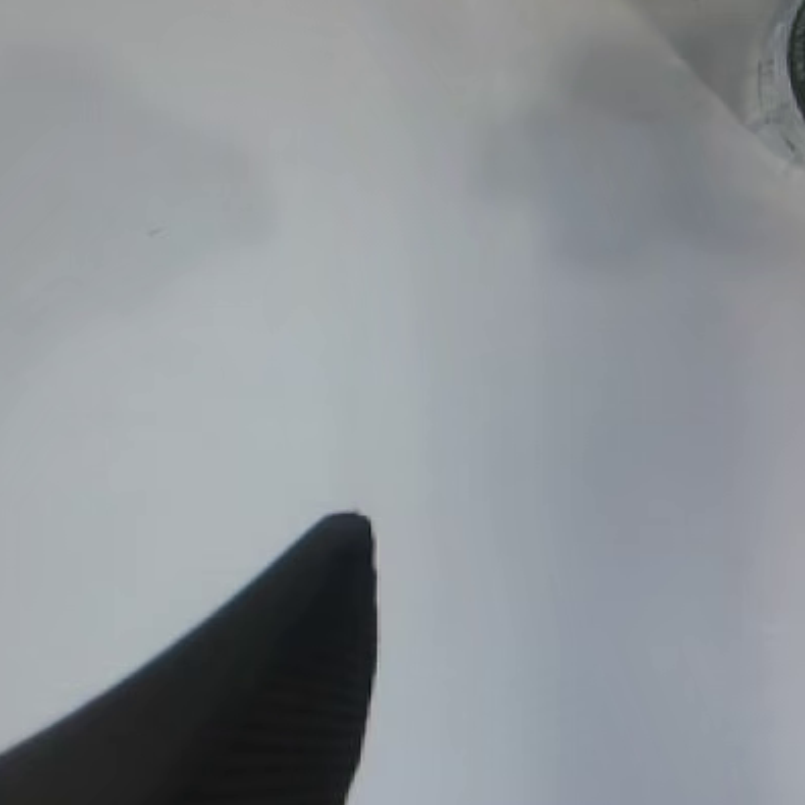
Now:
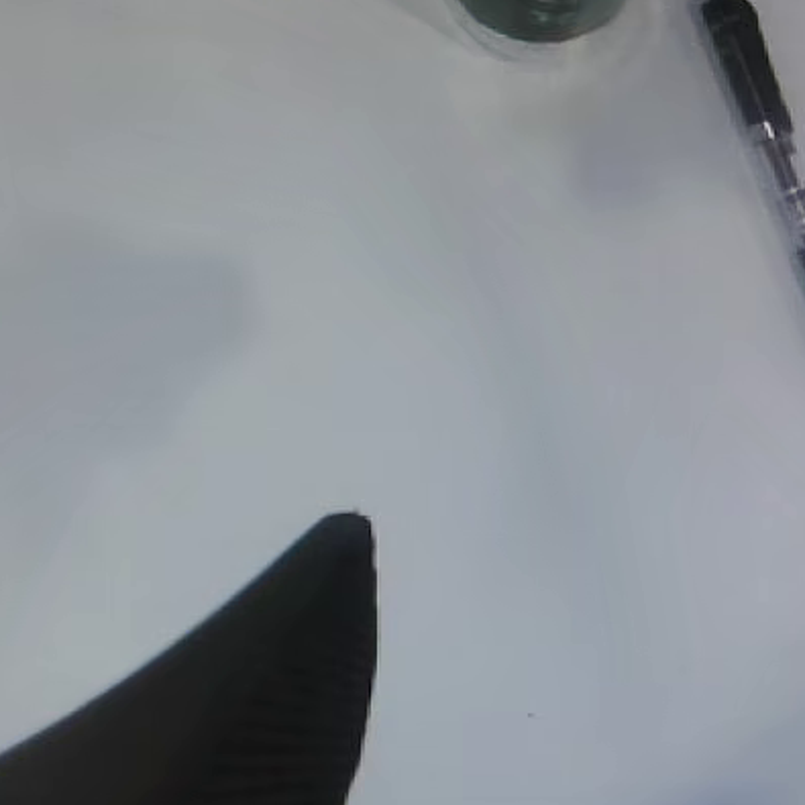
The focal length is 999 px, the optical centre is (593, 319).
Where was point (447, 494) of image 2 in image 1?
[649, 604]
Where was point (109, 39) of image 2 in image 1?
[419, 58]
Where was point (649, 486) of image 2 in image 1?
out of view
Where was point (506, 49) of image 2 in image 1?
out of view
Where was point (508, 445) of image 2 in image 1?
[719, 566]
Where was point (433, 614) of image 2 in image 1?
[609, 729]
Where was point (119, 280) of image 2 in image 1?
[374, 310]
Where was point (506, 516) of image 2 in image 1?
[702, 640]
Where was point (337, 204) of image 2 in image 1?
[605, 279]
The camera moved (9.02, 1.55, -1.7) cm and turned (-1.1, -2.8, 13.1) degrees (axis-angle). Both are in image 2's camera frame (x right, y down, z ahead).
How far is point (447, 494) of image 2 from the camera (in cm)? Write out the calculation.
Same point in image 1: (649, 604)
Lens distortion: small
Corrected for the turn = (649, 604) rotated by (1.1, 2.8, -13.1) degrees = (758, 559)
Shift in x = 758 - 447 = 311 px
Pixels from centre = 758 - 593 = 165 px
Depth = (focal length × move right - pixels from centre × move ahead) / shift = (999 × 9.02 - 165 × (-1.7)) / 311 = (9010.98 - (-280.5)) / 311 = 9291.48 / 311 = 29.9 cm
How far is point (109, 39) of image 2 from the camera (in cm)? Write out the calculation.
Same point in image 1: (419, 58)
Lens distortion: small
Corrected for the turn = (419, 58) rotated by (1.1, 2.8, -13.1) degrees = (411, 81)
Shift in x = 411 - 109 = 302 px
Pixels from centre = 411 - 593 = -182 px
Depth = (focal length × move right - pixels from centre × move ahead) / shift = (999 × 9.02 - (-182) × (-1.7)) / 302 = (9010.98 - 309.4) / 302 = 8701.58 / 302 = 28.8 cm
